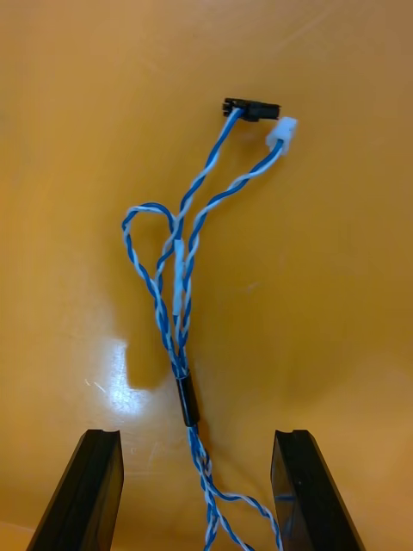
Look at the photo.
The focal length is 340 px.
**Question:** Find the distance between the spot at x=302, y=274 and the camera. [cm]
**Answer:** 10.1

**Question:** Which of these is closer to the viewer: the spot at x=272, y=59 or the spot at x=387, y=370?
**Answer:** spot at x=272, y=59

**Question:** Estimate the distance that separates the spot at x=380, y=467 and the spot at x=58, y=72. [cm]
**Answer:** 16.6

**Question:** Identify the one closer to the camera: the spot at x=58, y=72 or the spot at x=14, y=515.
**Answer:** spot at x=58, y=72

